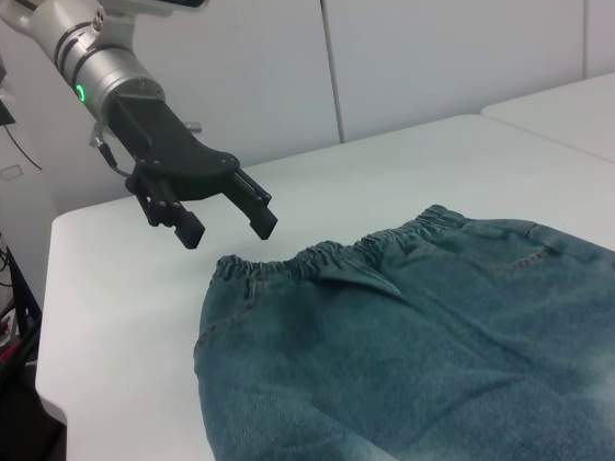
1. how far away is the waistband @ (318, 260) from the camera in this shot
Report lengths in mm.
About 598 millimeters
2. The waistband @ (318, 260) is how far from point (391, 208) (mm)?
About 140 millimeters
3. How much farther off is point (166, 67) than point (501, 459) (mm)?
About 488 millimeters
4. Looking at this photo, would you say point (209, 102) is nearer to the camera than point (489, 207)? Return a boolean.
False
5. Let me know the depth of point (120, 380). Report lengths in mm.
About 497 millimeters
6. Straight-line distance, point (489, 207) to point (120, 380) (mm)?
About 386 millimeters
